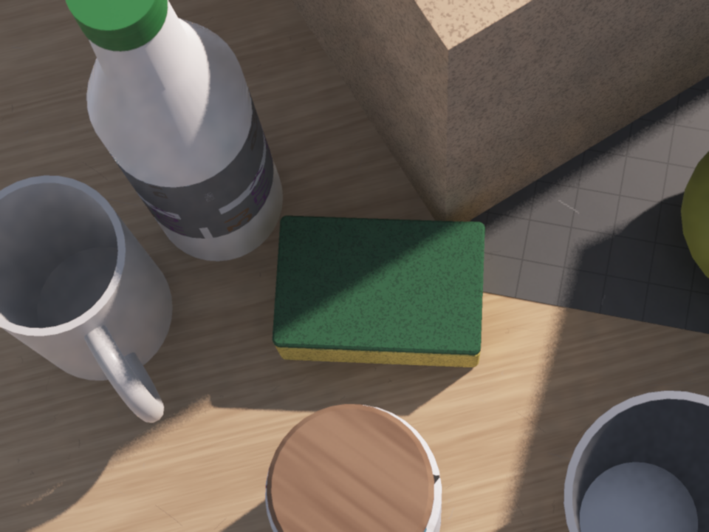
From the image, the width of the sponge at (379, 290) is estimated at 9.0 cm.
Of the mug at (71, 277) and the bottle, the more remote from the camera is the mug.
